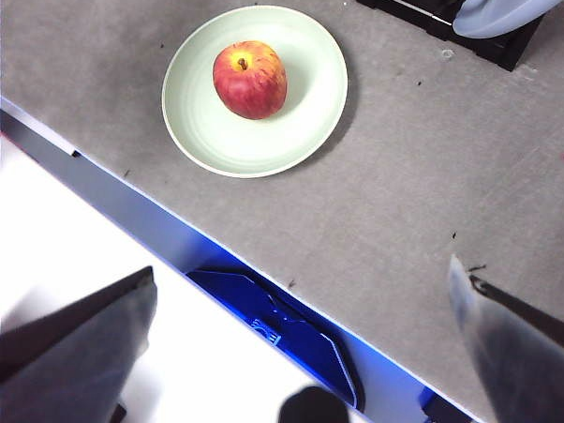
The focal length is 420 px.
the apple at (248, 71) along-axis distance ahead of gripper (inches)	11.7
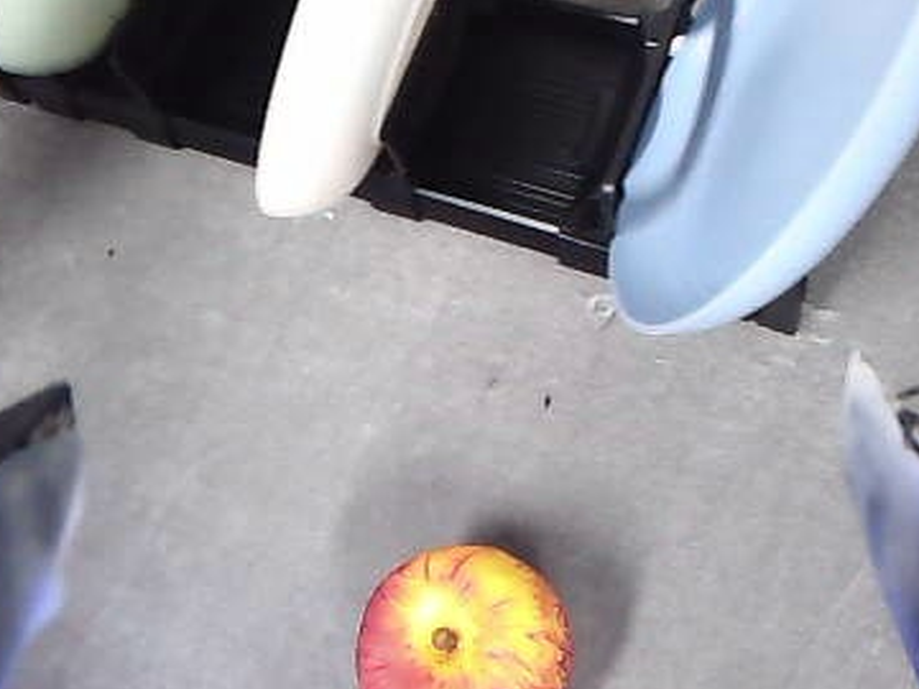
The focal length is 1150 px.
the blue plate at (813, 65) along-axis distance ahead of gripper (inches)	9.9
